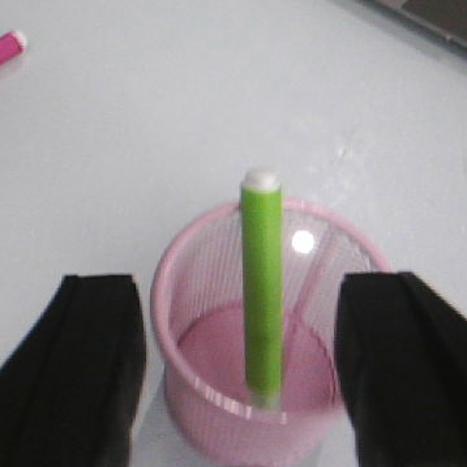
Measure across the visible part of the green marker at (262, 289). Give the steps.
True span ~ 1.4 cm
Edges: (244, 289), (280, 289)
Apparent span = 280 - 244 = 36 px
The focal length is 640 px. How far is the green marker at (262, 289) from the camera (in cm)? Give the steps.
Distance from the camera = focal length * true span / apparent span = 640 * 1.4 / 36 = 24.9 cm
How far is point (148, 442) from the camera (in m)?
0.286
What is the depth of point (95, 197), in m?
0.362
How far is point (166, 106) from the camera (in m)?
0.406
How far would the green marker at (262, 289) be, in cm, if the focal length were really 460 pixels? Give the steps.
Distance from the camera = focal length * true span / apparent span = 460 * 1.4 / 36 = 17.9 cm
